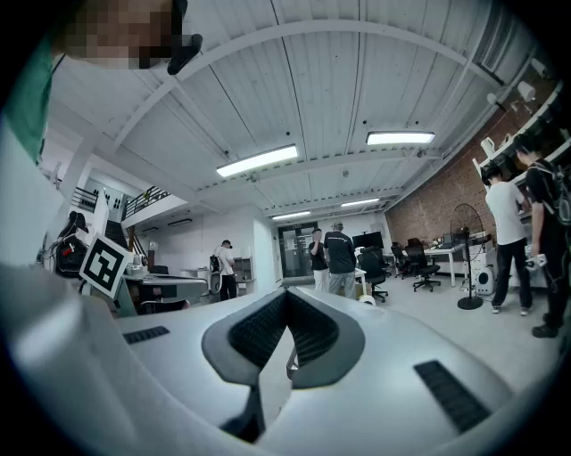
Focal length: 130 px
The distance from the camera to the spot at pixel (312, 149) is 218 centimeters.
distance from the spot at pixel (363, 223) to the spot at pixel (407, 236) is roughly 181 centimeters
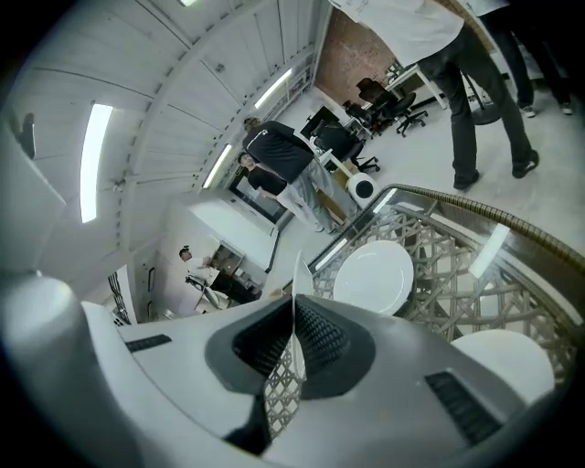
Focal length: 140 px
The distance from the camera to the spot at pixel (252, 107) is 254 centimeters.
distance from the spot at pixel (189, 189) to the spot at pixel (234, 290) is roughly 289 centimeters
